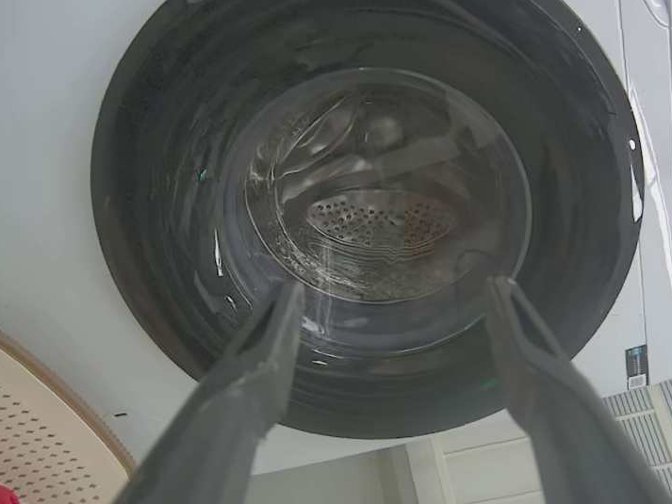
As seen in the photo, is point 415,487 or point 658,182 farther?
point 415,487

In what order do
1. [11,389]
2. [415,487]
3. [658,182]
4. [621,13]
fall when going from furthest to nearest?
[415,487] > [11,389] > [658,182] > [621,13]

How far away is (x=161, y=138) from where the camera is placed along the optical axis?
1.352ft

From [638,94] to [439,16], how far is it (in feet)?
0.621

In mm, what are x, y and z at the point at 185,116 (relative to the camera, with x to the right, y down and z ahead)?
(-122, -112, 405)

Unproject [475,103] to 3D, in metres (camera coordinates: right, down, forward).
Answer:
(0.122, -0.131, 0.396)

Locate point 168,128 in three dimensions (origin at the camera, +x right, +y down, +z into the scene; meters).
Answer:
(-0.137, -0.102, 0.408)

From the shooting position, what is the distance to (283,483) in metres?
1.086

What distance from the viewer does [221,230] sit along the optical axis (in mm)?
489

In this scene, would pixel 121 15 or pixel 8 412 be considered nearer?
pixel 121 15

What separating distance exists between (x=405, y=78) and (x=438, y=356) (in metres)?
0.290

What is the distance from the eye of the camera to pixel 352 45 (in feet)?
1.238

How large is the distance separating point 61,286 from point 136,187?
7.04 inches

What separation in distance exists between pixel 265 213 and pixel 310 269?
8.4 cm

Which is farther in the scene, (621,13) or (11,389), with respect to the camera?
(11,389)

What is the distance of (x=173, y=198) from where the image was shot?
44.4 cm

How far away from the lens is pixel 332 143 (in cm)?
47.7

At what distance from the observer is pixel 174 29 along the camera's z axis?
36.5 cm

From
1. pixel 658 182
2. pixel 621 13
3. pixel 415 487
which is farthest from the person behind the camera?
pixel 415 487

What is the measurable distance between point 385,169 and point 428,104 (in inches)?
3.26

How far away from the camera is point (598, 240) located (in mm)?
402

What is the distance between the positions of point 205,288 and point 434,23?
32.5cm

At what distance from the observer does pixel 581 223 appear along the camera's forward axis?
0.403 metres
